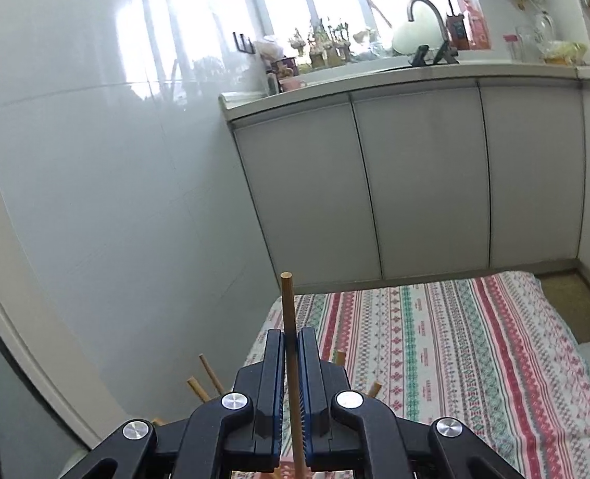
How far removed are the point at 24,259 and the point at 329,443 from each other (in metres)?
0.36

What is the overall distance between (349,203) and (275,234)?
29.3cm

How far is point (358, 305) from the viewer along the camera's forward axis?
2.125 feet

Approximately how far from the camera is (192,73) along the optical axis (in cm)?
81.8

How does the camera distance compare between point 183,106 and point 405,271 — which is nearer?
point 183,106

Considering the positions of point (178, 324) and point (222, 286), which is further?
point (222, 286)

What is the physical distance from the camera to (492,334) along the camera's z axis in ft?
1.52

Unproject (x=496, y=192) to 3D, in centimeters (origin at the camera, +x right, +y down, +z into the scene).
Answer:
(65.2, -15.9, 88.7)

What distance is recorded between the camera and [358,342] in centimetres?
54.8

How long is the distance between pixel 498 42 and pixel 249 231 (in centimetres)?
142.6

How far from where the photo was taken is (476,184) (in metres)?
0.90

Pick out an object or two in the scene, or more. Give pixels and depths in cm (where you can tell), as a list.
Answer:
- cabinets [421,181]: 94.4 cm
- thin wooden stick [289,312]

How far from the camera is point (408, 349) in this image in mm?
500

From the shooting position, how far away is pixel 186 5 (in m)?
0.79

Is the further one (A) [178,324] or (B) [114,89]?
(A) [178,324]

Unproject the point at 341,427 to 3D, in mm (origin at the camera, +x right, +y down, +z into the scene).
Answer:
(12, 48, 72)

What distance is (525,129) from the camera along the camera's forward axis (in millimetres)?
776

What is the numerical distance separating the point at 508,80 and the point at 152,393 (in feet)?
4.09
